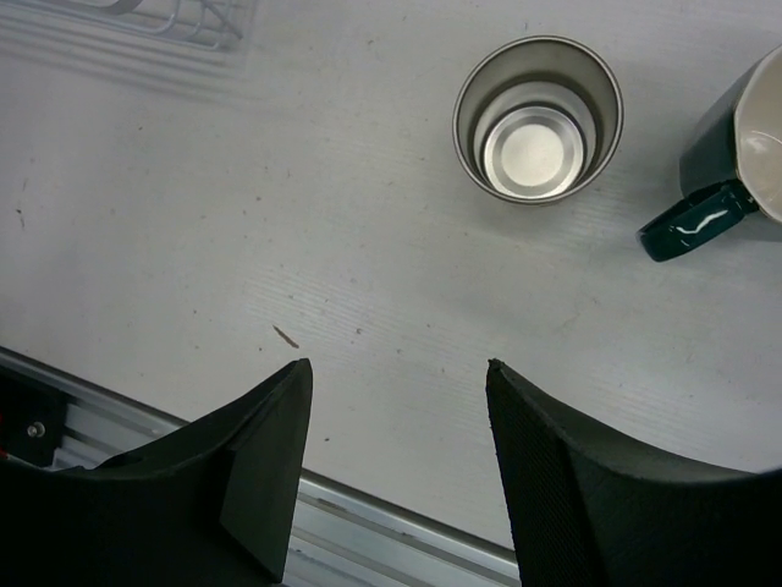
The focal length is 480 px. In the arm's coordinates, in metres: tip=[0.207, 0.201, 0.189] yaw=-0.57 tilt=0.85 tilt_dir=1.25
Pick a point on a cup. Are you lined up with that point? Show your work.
Cup: pixel (539, 113)
Going straight down, the gripper lands at: (473, 313)
Error right in the picture ≈ 0.040 m
Error up in the picture ≈ 0.124 m
Picture right, in the arm's axes = (cos(yaw), sin(yaw)) = (cos(-0.57), sin(-0.57)) = (0.842, -0.540)
Picture up, in the arm's axes = (-sin(yaw), cos(yaw)) = (0.540, 0.842)
Move = error right * picture right + error up * picture up = 0.040 * (0.842, -0.540) + 0.124 * (0.540, 0.842) = (0.101, 0.083) m
Target = tip + move = (0.207, 0.201) + (0.101, 0.083) = (0.308, 0.284) m
Length of the move = sqrt(0.101^2 + 0.083^2) = 0.131 m
Lined up (within 0.02 m)? 0.131 >= 0.02, so no
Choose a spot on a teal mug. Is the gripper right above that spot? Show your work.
Teal mug: pixel (731, 159)
Going straight down, the gripper lands at: (473, 313)
Error right in the picture ≈ 0.114 m
Error up in the picture ≈ 0.071 m
Picture right, in the arm's axes = (cos(yaw), sin(yaw)) = (cos(-0.57), sin(-0.57)) = (0.842, -0.540)
Picture up, in the arm's axes = (-sin(yaw), cos(yaw)) = (0.540, 0.842)
Move = error right * picture right + error up * picture up = 0.114 * (0.842, -0.540) + 0.071 * (0.540, 0.842) = (0.134, -0.002) m
Target = tip + move = (0.207, 0.201) + (0.134, -0.002) = (0.341, 0.199) m
Length of the move = sqrt(0.134^2 + (-0.002)^2) = 0.134 m
Lined up (within 0.02 m)? 0.134 >= 0.02, so no
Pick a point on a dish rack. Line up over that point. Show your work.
Dish rack: pixel (197, 23)
Going straight down, the gripper lands at: (473, 313)
Error right in the picture ≈ -0.202 m
Error up in the picture ≈ 0.210 m
Picture right, in the arm's axes = (cos(yaw), sin(yaw)) = (cos(-0.57), sin(-0.57)) = (0.842, -0.540)
Picture up, in the arm's axes = (-sin(yaw), cos(yaw)) = (0.540, 0.842)
Move = error right * picture right + error up * picture up = -0.202 * (0.842, -0.540) + 0.210 * (0.540, 0.842) = (-0.057, 0.286) m
Target = tip + move = (0.207, 0.201) + (-0.057, 0.286) = (0.150, 0.487) m
Length of the move = sqrt((-0.057)^2 + 0.286^2) = 0.292 m
Lined up before the move (within 0.02 m)? 0.292 >= 0.02, so no
